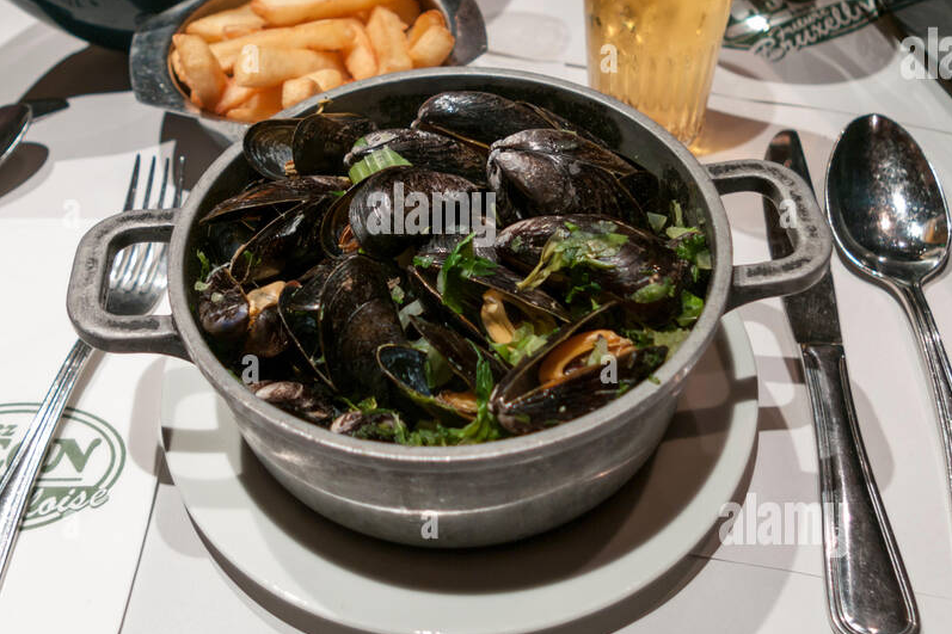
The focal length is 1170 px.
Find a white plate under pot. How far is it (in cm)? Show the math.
Location: (471, 580)
Edges: (209, 548), (741, 497)
Apparent size = √((741 - 209)² + (548 - 497)²) = 534 px
Actual size ≈ 15.2 cm
Depth = focal length · actual size / apparent size = 1170 · 15.2 / 534 = 33.3 cm
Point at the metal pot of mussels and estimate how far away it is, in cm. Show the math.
Location: (453, 297)
Edges: (74, 322), (825, 260)
Apparent size = √((825 - 74)² + (322 - 260)²) = 754 px
Actual size ≈ 21.6 cm
Depth = focal length · actual size / apparent size = 1170 · 21.6 / 754 = 33.5 cm
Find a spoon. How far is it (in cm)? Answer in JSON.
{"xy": [906, 260], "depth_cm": 43.1}
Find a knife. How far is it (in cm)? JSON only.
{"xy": [845, 462], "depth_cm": 36.4}
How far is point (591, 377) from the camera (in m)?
0.309
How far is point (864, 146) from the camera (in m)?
0.460
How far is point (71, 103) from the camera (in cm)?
54.5
